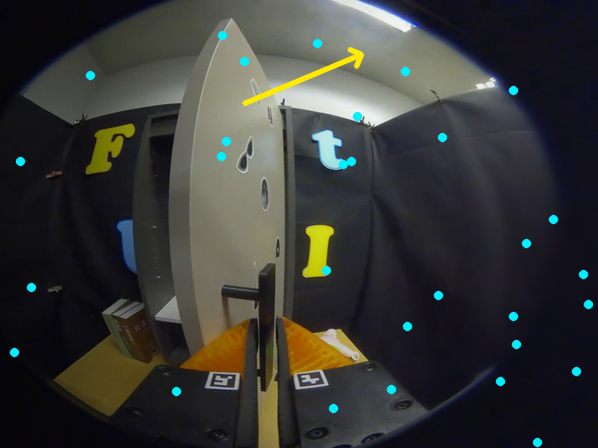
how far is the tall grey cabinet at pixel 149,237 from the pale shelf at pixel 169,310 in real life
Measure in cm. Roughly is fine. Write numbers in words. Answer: Twenty-five centimetres.
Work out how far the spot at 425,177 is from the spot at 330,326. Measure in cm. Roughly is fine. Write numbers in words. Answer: One hundred twelve centimetres.
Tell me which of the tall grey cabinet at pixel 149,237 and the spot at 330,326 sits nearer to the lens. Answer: The tall grey cabinet at pixel 149,237.
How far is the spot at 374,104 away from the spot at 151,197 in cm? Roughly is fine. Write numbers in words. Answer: One hundred sixty-five centimetres.
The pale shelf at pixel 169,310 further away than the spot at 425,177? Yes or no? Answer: No.
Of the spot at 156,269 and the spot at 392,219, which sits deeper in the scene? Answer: The spot at 392,219.
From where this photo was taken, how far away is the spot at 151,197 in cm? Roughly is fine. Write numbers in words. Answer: Forty-five centimetres.
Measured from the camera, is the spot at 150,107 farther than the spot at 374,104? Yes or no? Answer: No.
